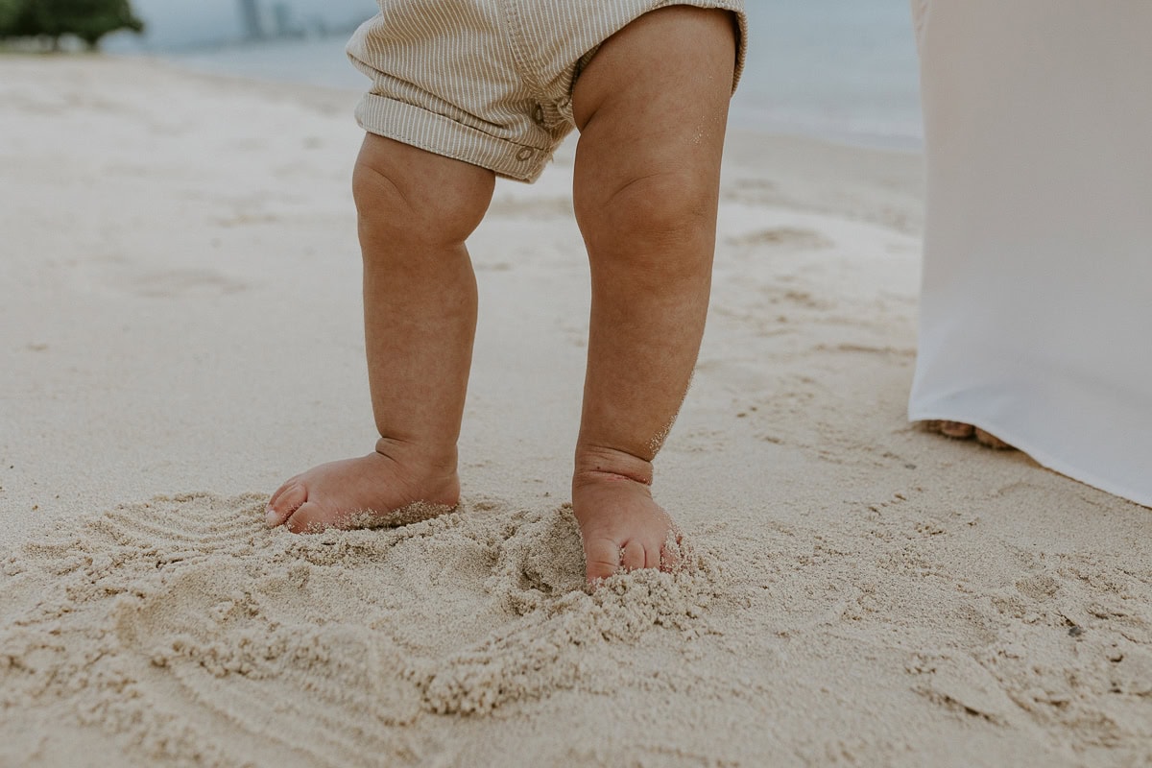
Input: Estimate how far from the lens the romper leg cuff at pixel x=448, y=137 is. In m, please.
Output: 0.690 meters
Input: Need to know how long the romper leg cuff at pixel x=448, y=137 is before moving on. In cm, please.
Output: 10.7 centimeters
